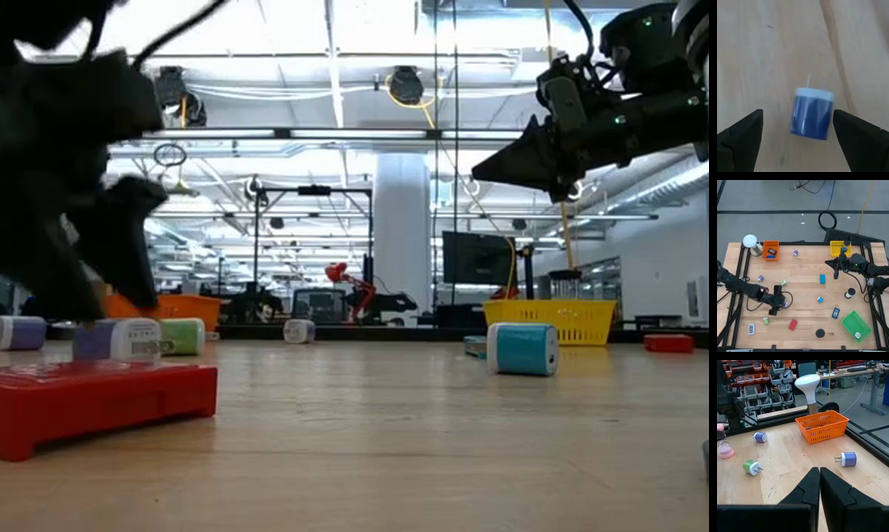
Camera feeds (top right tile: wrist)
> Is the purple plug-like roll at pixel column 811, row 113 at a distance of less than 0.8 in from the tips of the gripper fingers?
Yes.
